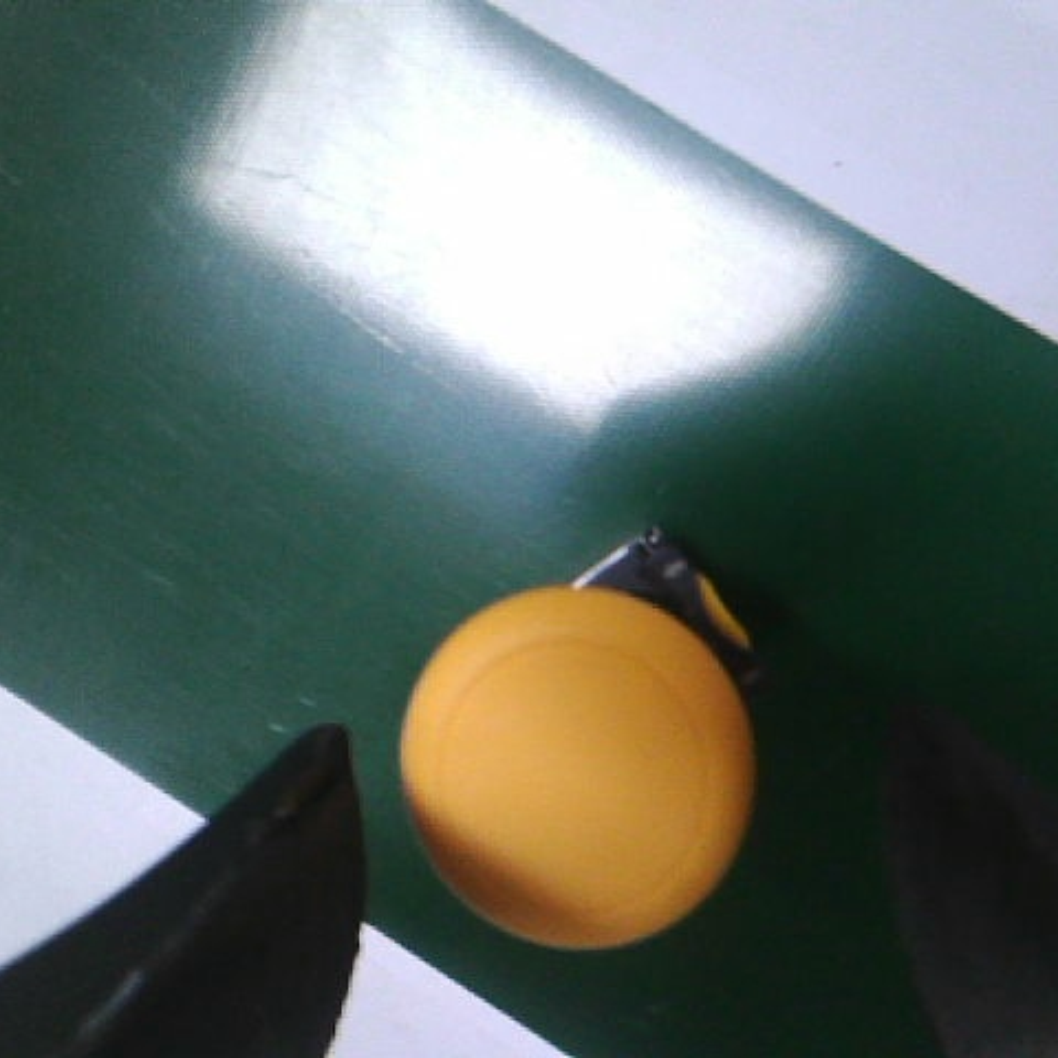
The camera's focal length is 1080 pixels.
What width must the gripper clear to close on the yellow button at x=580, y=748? 4.0 cm
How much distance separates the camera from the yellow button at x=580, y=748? 11.9 cm
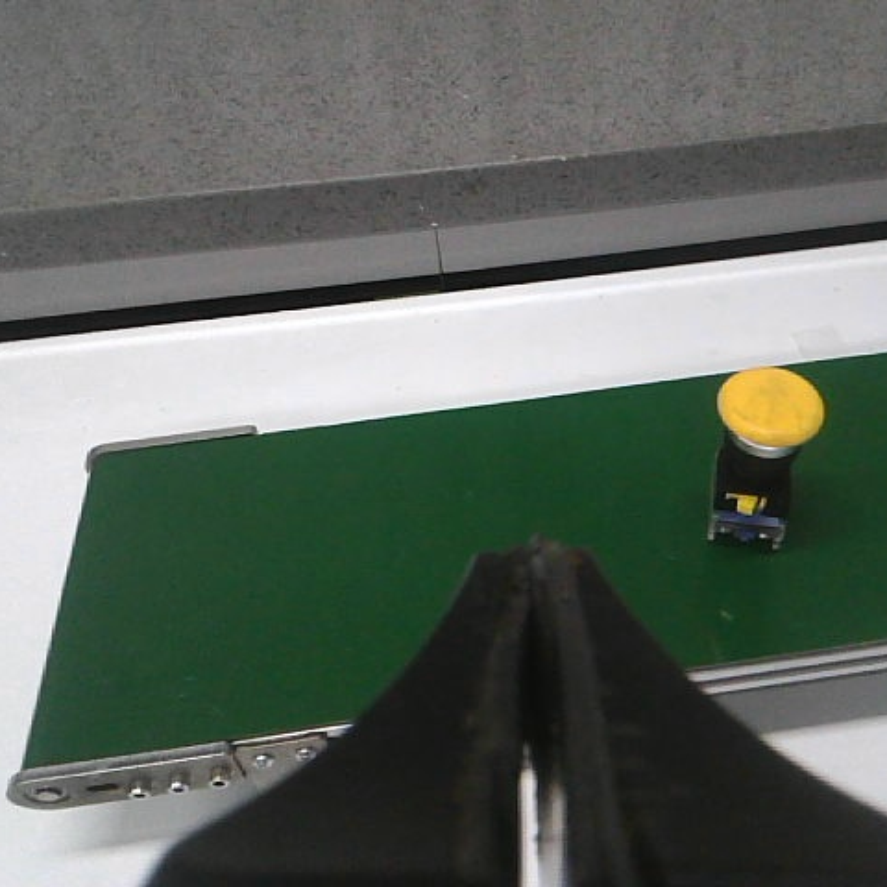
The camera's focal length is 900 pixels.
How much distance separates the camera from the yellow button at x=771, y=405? 33.1 cm
